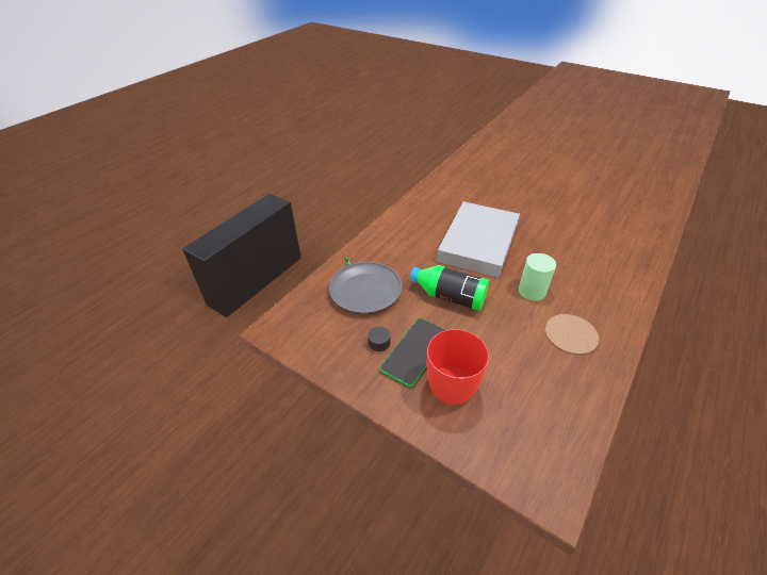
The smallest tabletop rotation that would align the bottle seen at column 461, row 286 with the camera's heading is 64 degrees.
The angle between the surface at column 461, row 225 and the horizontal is 0 degrees.
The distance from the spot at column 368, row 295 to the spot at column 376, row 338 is 14 cm.
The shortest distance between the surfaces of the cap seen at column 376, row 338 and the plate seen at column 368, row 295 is 4 cm.
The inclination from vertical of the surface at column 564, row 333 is 90 degrees.
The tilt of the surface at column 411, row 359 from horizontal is 0 degrees.
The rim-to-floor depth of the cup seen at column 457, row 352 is 9 cm.
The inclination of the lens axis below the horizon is 44 degrees.
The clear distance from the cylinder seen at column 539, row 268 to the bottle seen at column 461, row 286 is 7 cm.
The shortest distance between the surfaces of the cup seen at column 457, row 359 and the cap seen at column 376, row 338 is 10 cm.
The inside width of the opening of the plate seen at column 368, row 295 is 15 cm.
